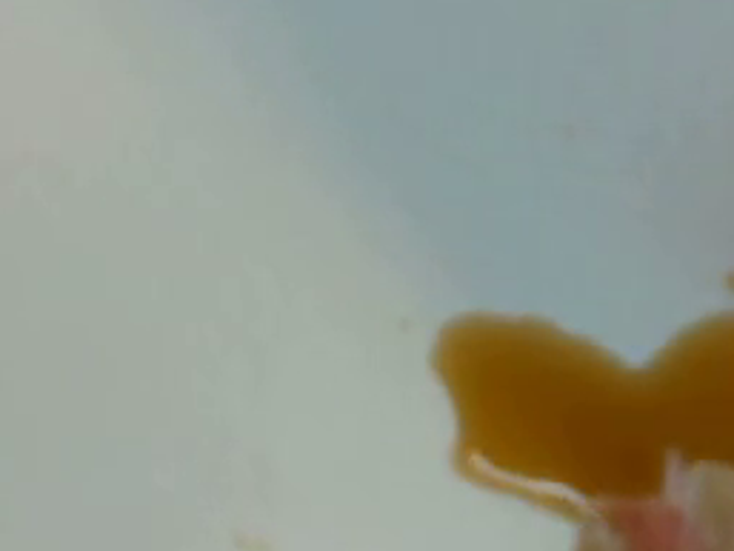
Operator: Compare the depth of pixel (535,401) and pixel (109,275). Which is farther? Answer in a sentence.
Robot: Pixel (109,275) is farther.
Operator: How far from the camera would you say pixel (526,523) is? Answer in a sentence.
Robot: It's about 15.3 centimeters away.
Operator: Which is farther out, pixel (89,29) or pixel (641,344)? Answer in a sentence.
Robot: Pixel (89,29) lies farther out.
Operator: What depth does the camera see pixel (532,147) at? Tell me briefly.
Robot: 15.2 centimeters.
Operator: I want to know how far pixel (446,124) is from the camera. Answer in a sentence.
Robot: The depth is 15.7 centimeters.
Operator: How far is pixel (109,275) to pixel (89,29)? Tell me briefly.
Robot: About 2.5 centimeters.
